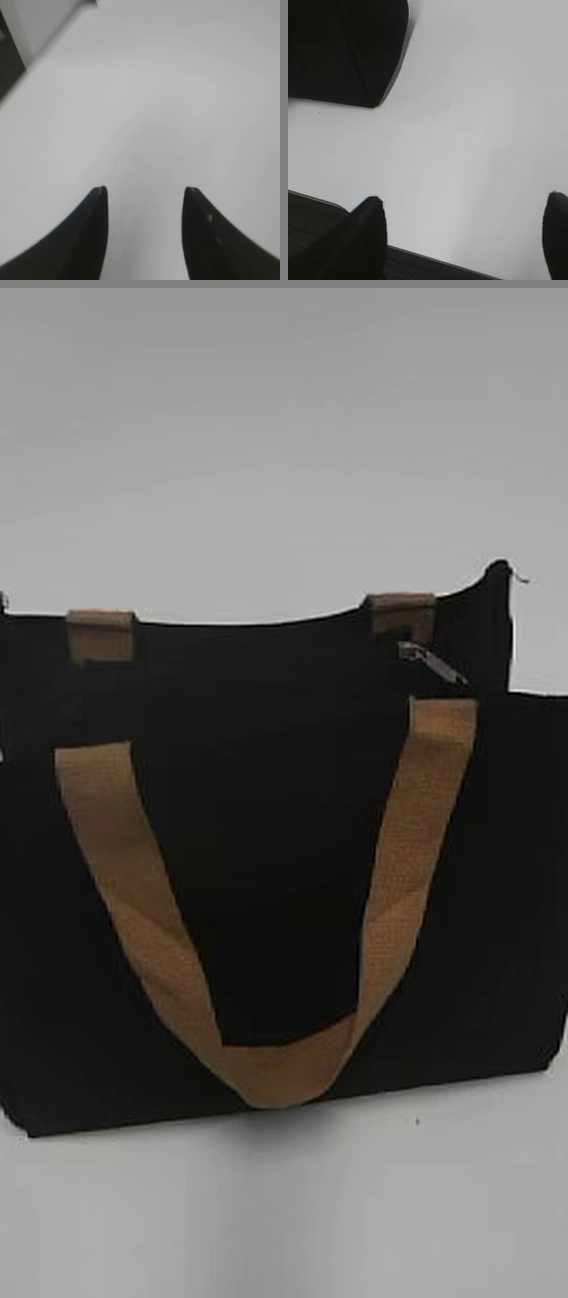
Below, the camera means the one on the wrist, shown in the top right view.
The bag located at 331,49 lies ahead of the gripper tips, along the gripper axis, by 0.24m.
